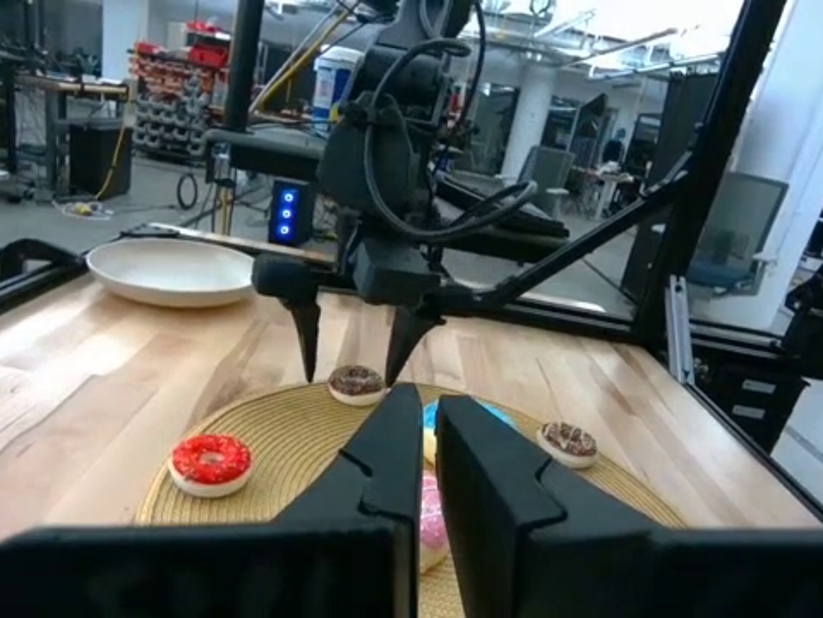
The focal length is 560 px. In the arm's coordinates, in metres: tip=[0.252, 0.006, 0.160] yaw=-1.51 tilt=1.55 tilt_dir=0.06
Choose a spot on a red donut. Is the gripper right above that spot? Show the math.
Red donut: pixel (210, 462)
Where the gripper would land: below the picture
Error right in the picture: about -0.086 m
Error up in the picture: about 0.182 m
Picture right, in the arm's axes = (cos(yaw), sin(yaw)) = (cos(-1.51), sin(-1.51)) = (0.061, -0.998)
Picture up, in the arm's axes = (-sin(yaw), cos(yaw)) = (0.998, 0.061)
Move = error right * picture right + error up * picture up = -0.086 * (0.061, -0.998) + 0.182 * (0.998, 0.061) = (0.176, 0.097) m
Target = tip + move = (0.252, 0.006) + (0.176, 0.097) = (0.428, 0.103) m
Distance to move = sqrt(0.176^2 + 0.097^2) = 0.201 m
Lined up (within 0.02 m)? 0.201 >= 0.02, so no
